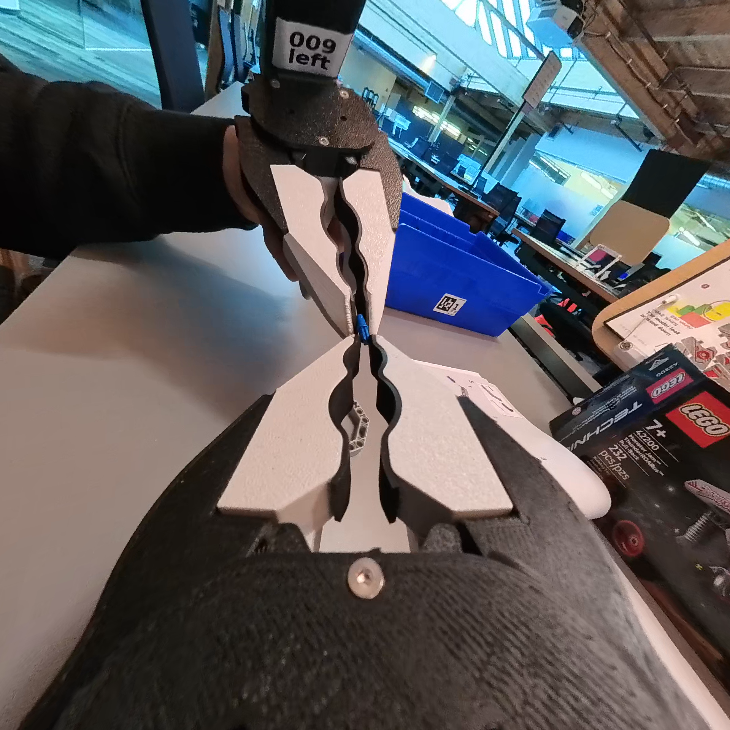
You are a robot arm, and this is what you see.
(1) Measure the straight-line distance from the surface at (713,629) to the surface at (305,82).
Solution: About 44.0 centimeters.
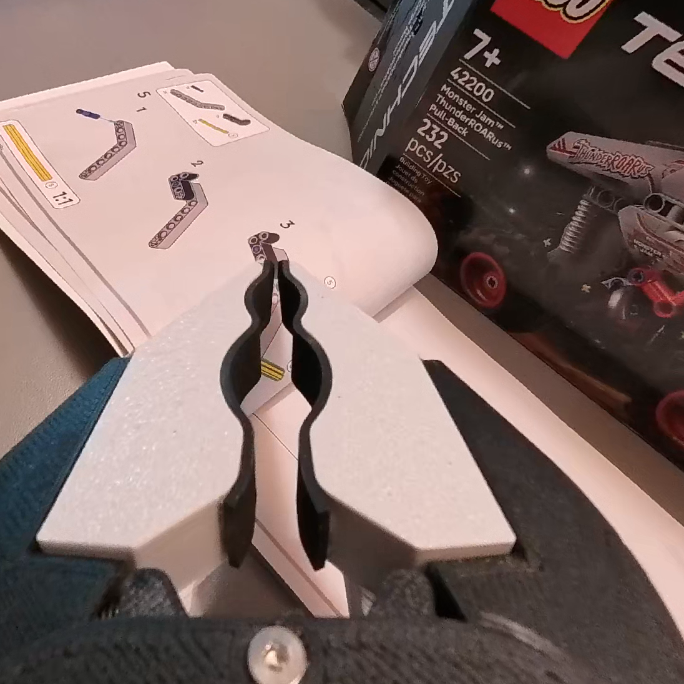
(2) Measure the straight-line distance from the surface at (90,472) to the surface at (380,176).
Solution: About 18.9 centimeters.
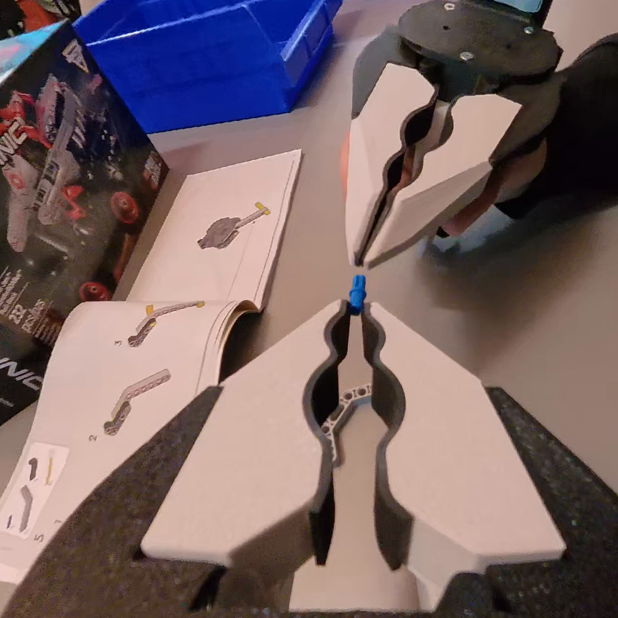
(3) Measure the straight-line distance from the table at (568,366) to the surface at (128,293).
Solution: About 33.6 centimeters.
